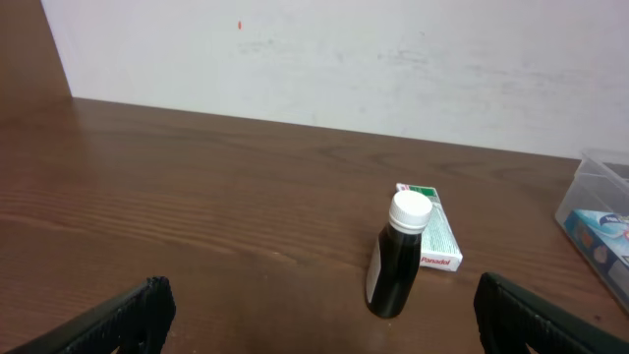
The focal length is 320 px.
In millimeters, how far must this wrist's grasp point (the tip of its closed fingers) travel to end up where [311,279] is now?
222

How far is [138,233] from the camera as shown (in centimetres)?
34.0

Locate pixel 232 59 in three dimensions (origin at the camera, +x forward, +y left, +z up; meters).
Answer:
(0.570, 0.152, 0.212)

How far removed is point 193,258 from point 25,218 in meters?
0.200

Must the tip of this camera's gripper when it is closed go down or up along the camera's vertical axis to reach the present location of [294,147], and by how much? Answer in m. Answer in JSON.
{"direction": "up", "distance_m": 0.084}

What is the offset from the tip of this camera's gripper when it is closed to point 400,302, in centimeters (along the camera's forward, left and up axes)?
(17.2, -7.1, -7.1)

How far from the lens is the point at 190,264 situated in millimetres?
312

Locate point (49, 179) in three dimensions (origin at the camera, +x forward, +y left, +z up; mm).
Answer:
(409, 347, -2)

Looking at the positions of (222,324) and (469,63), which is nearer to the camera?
(222,324)

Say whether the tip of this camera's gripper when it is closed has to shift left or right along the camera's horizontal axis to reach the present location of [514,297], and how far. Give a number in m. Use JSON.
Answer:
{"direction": "right", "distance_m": 0.049}

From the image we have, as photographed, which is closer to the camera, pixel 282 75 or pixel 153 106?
pixel 282 75

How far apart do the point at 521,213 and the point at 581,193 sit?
71mm

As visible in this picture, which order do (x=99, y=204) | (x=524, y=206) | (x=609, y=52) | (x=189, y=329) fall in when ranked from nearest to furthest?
(x=189, y=329) < (x=99, y=204) < (x=524, y=206) < (x=609, y=52)

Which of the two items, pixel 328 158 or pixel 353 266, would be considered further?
pixel 328 158

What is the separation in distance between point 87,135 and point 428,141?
0.596 metres

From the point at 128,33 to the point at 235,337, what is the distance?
0.569m

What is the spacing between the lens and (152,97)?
0.630 metres

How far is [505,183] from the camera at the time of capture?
19.72 inches

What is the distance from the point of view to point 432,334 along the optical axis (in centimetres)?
26.9

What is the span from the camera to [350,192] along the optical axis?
1.448 ft

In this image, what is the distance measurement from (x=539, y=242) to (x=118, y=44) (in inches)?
29.08

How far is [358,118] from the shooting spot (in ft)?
1.979

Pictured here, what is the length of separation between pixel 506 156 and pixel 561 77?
15.2 centimetres

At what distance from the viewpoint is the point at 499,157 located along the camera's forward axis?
577mm

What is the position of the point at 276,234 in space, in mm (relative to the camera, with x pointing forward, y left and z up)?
(358, 45, -63)

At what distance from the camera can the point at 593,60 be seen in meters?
0.505

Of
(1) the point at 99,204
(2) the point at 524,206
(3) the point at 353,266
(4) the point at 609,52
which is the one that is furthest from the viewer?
(4) the point at 609,52
